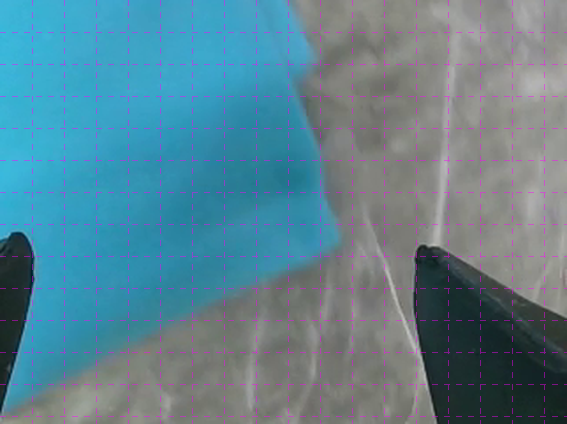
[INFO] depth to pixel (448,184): 32.0cm
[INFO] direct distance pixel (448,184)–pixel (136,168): 14.7cm
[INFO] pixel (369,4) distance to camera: 29.2cm
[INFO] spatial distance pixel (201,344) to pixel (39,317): 7.1cm
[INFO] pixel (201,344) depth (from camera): 28.9cm
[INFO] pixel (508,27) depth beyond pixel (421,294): 17.2cm
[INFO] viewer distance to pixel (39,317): 24.5cm
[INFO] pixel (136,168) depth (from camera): 24.8cm
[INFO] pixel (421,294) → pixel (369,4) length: 18.0cm
